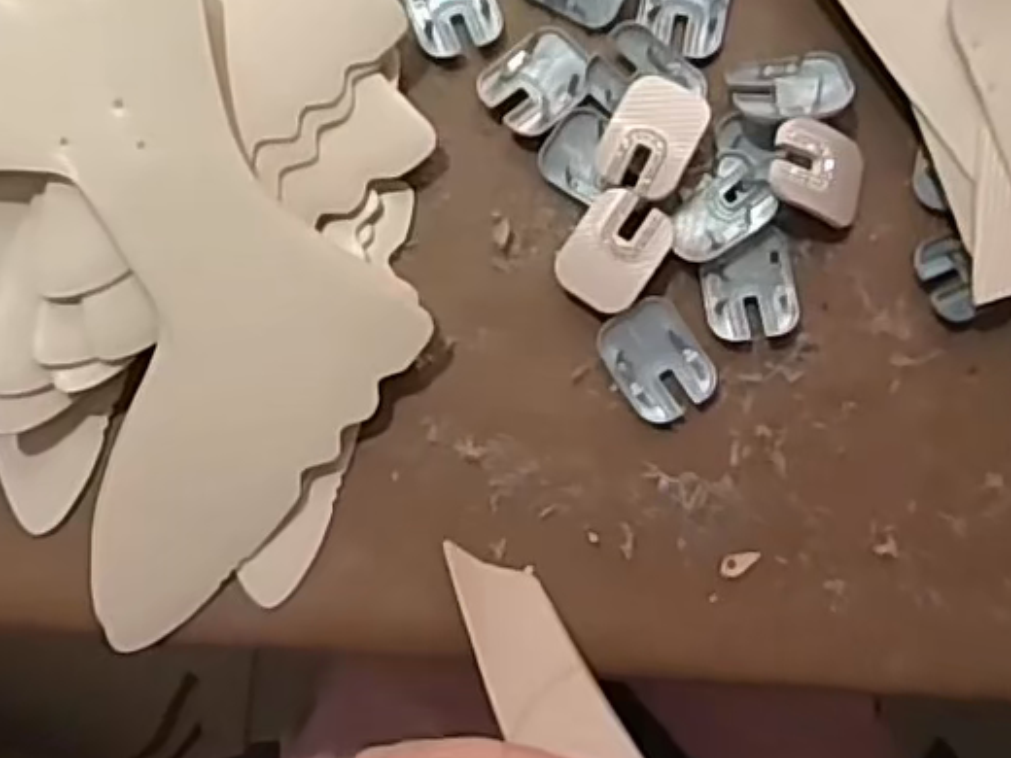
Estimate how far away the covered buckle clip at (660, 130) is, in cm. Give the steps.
Edges: (663, 76), (611, 187)
Physical span ≈ 4.2 cm
Span in the image = √((663 − 611)² + (187 − 76)²) = 123 px
Focal length ≈ 1080 px
Depth = focal length × physical span / span in the image = 1080 × 4.2 / 123 = 36.9 cm
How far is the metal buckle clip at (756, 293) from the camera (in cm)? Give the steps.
Edges: (756, 236), (776, 342)
Physical span ≈ 3.7 cm
Span in the image = √((776 − 756)² + (342 − 236)²) = 108 px
Depth = focal length × physical span / span in the image = 1080 × 3.7 / 108 = 37.0 cm
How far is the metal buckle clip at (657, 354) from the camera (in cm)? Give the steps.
Edges: (617, 316), (684, 419)
Physical span ≈ 4.2 cm
Span in the image = √((684 − 617)² + (419 − 316)²) = 123 px
Depth = focal length × physical span / span in the image = 1080 × 4.2 / 123 = 36.9 cm
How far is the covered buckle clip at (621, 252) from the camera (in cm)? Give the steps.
Edges: (644, 202), (576, 301)
Physical span ≈ 4.1 cm
Span in the image = √((644 − 576)² + (301 − 202)²) = 120 px
Depth = focal length × physical span / span in the image = 1080 × 4.1 / 120 = 36.9 cm
